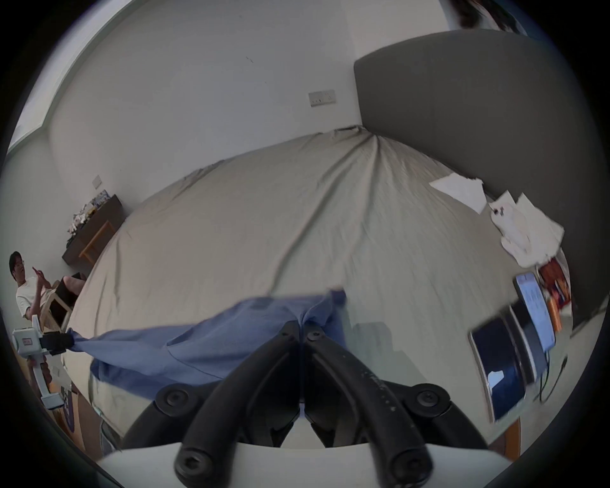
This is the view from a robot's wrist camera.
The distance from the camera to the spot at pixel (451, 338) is 6.6 inches.
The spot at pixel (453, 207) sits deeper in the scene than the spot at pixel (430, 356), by 6.6 inches.
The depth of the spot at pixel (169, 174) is 43.8 inches.
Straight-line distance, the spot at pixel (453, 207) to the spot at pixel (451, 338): 12.3 inches.
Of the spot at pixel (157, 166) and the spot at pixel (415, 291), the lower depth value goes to the spot at pixel (415, 291).
